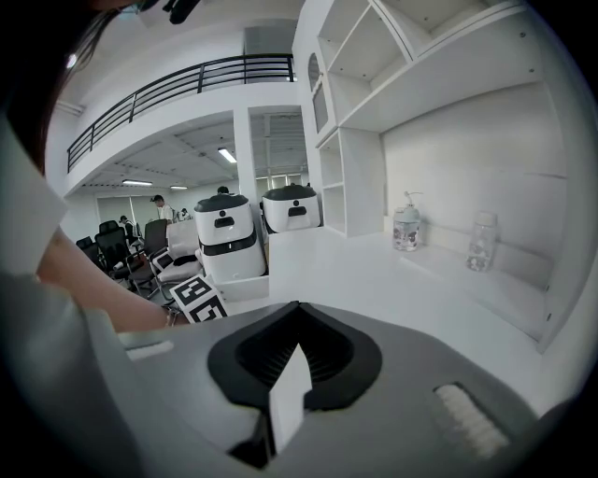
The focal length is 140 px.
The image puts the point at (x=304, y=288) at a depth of 32.0 cm.
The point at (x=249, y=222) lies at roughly 125.2 cm from the camera.
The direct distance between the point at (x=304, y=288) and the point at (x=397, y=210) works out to 39.8 cm.
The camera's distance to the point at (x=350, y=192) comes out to 58.9 cm.
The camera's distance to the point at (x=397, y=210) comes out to 42.6 cm.
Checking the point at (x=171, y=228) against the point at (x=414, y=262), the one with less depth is the point at (x=414, y=262).
